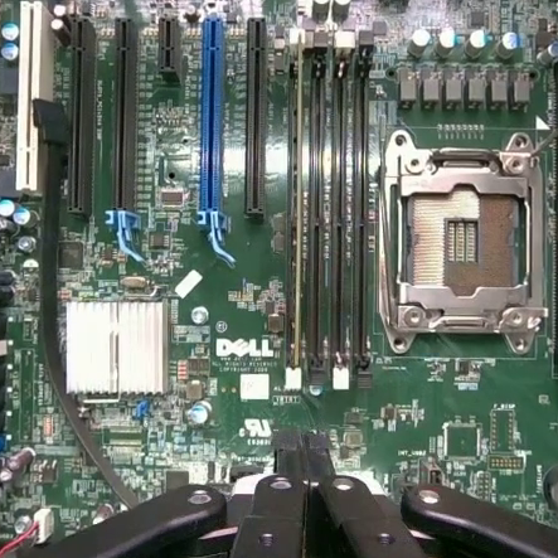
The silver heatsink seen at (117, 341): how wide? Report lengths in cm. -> Something like 4.6 cm.
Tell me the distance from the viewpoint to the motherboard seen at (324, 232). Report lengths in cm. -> Roughly 22.9 cm.
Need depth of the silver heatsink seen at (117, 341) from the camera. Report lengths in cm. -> Roughly 22.6 cm.
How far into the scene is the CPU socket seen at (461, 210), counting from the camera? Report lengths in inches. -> It's about 9.0 in away.
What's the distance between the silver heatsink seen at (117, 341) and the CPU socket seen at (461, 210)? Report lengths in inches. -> Straight line: 6.6 in.
